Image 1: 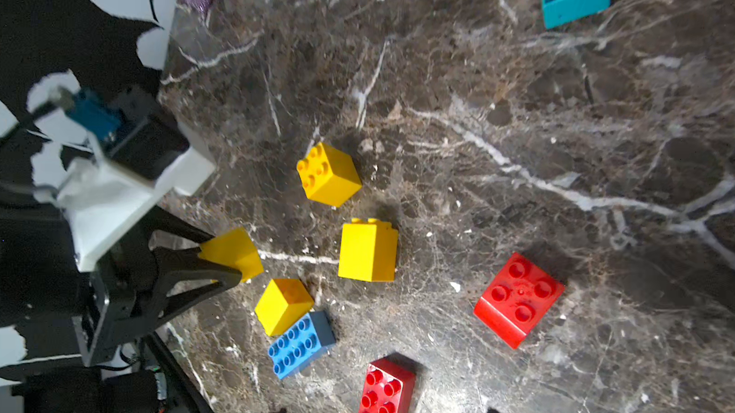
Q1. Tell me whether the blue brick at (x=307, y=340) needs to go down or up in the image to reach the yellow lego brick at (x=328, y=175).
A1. up

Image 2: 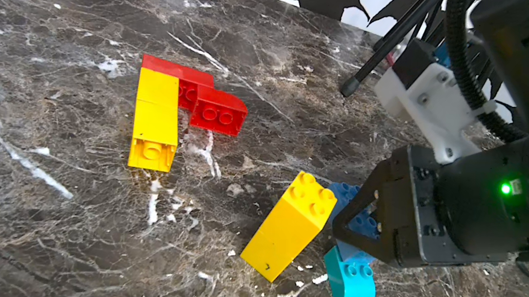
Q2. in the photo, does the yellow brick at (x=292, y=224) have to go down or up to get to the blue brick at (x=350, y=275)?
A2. down

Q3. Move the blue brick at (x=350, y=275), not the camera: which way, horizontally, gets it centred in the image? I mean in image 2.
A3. left

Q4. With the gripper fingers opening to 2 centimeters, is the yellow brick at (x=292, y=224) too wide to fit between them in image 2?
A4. yes

